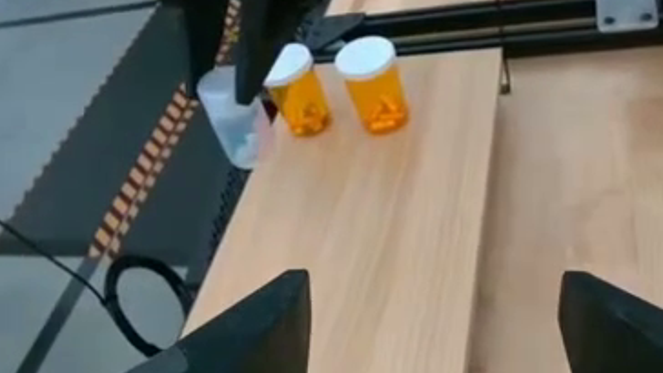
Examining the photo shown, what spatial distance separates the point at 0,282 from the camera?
195.3 centimetres

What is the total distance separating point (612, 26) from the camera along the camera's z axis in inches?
19.85

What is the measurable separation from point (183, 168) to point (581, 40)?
165.1cm

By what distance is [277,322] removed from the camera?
0.09 m

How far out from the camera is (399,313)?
1.190ft

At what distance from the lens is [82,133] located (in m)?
2.36

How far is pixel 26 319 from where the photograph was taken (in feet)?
5.89

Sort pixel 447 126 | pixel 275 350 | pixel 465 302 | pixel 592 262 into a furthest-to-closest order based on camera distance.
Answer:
1. pixel 447 126
2. pixel 592 262
3. pixel 465 302
4. pixel 275 350

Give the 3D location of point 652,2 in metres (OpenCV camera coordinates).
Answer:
(0.287, -0.164, 0.506)

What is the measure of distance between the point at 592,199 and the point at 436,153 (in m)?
0.12

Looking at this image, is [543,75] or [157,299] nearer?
[543,75]

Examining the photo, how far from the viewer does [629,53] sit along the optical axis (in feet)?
1.67

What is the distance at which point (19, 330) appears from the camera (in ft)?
5.83

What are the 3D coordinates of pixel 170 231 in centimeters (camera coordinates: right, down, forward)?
(-48.0, 13.9, 182.2)

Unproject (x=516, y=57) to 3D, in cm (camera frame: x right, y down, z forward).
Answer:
(17.7, -12.3, 55.1)

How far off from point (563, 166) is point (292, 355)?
0.41 metres

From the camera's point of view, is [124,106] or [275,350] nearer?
[275,350]

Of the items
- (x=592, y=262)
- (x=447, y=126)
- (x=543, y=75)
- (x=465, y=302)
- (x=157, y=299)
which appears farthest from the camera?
(x=157, y=299)

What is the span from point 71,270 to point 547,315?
69.40 inches

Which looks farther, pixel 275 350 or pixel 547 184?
pixel 547 184

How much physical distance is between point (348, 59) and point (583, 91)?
211 mm

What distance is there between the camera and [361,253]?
15.87 inches

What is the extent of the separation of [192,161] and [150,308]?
0.57 m
